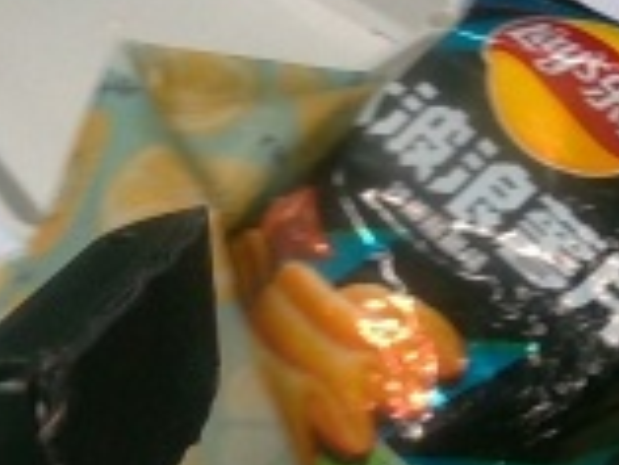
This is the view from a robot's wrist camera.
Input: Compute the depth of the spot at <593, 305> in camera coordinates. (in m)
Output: 0.21m
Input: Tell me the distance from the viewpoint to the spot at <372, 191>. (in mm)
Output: 232mm
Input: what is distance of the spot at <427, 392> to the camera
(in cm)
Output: 21cm
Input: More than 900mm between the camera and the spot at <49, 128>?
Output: nope
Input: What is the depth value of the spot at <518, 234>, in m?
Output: 0.22m
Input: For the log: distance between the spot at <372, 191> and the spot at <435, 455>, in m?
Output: 0.07m
